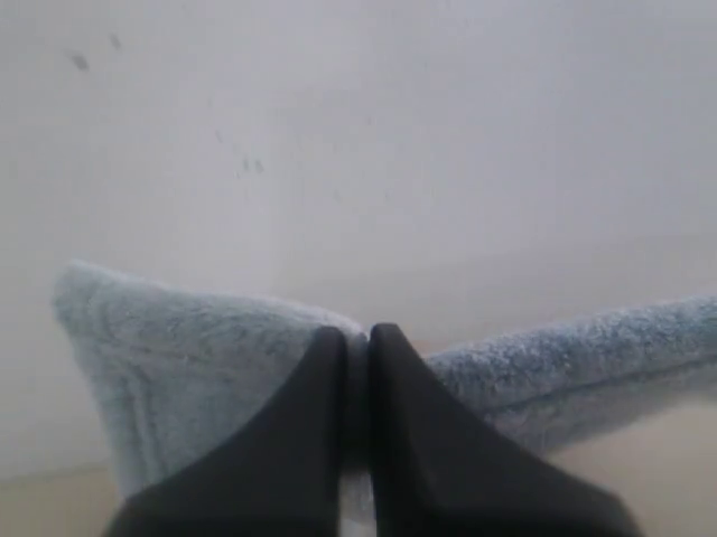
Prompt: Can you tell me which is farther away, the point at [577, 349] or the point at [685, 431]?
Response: The point at [685, 431]

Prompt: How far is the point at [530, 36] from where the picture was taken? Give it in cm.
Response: Around 41.8 cm

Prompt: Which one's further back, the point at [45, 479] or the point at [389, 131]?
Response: The point at [45, 479]

